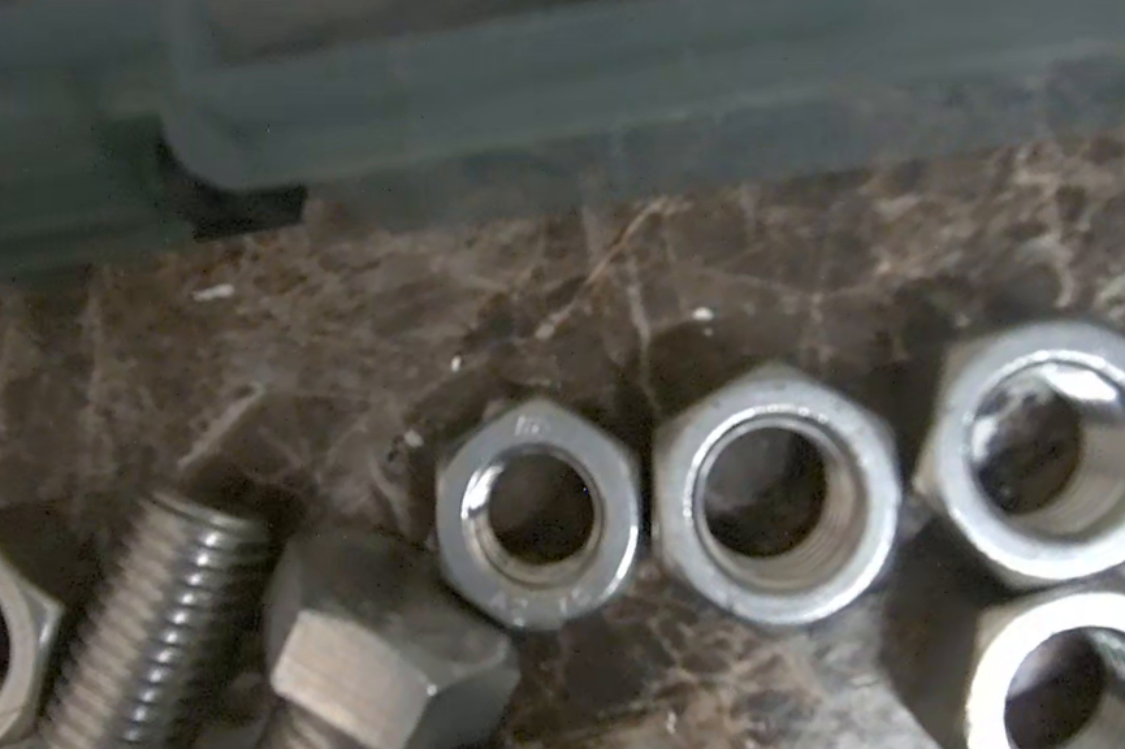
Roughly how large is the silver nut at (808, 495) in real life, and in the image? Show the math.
Real size ≈ 2.4 cm
Edge pixels: (653, 495), (900, 495)
Apparent size = 900 - 653 = 247 px
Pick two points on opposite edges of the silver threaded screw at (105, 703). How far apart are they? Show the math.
Real size ≈ 1.5 cm
Edge pixels: (58, 685), (191, 738)
Apparent size = √((191 - 58)² + (738 - 685)²) = 143 px
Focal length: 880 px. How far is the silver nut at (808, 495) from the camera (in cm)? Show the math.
Depth = focal length × real size / apparent size = 880 × 2.4 / 247 = 8.6 cm
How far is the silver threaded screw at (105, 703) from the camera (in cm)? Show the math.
Depth = focal length × real size / apparent size = 880 × 1.5 / 143 = 9.2 cm
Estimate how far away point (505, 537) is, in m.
0.101
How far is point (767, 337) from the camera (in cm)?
9.8
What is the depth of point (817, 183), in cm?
9.7
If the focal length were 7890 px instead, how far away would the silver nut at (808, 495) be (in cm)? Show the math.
Depth = focal length × real size / apparent size = 7890 × 2.4 / 247 = 76.7 cm
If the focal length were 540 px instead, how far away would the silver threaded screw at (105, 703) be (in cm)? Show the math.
Depth = focal length × real size / apparent size = 540 × 1.5 / 143 = 5.7 cm
